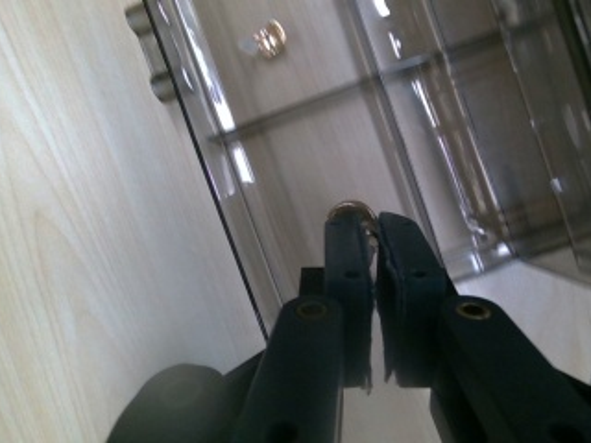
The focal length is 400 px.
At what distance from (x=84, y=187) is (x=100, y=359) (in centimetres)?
7.3

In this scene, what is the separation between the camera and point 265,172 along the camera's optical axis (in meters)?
0.161

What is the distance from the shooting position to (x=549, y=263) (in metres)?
0.149

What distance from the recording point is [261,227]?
6.43 inches

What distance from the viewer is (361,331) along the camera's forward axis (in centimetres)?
7.5

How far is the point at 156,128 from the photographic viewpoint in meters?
0.166

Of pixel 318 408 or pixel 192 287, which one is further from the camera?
pixel 192 287

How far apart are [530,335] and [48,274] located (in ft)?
0.657

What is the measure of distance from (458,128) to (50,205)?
0.168 meters

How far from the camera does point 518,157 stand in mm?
147

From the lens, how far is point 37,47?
17.0 cm

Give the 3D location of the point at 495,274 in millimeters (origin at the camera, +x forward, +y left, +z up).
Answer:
(153, -80, -21)

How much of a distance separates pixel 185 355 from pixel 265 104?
108 mm

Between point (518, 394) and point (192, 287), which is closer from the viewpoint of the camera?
point (518, 394)

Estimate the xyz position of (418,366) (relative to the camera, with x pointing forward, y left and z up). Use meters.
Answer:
(0.075, -0.024, -0.028)

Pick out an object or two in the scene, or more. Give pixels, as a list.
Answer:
- small gold ring (351, 211)

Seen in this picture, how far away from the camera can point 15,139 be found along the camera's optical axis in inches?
6.86
